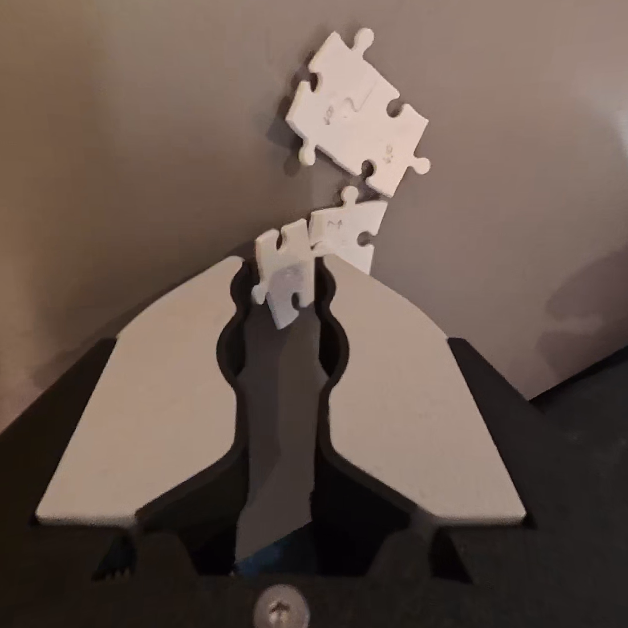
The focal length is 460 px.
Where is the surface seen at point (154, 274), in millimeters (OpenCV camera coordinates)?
(-48, -12, 133)

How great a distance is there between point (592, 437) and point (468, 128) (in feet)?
0.590

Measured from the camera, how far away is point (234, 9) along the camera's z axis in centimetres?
12.0

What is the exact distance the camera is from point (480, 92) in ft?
0.550

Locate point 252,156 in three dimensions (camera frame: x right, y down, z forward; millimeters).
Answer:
(-19, -48, 136)

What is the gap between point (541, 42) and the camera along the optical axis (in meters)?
0.173

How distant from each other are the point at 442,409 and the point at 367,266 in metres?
0.093

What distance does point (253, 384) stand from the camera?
0.163 m

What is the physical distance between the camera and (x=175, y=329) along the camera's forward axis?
0.311 ft

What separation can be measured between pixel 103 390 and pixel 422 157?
13.4cm

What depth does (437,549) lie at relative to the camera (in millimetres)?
65

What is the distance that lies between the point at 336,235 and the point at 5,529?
0.122 m

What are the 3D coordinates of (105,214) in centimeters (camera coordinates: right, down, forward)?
(-5.7, -2.8, 12.2)

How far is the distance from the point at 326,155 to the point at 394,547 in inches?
4.71

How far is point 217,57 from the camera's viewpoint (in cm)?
12.2

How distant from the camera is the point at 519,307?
21.8 cm

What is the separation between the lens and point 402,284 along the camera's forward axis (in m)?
0.180
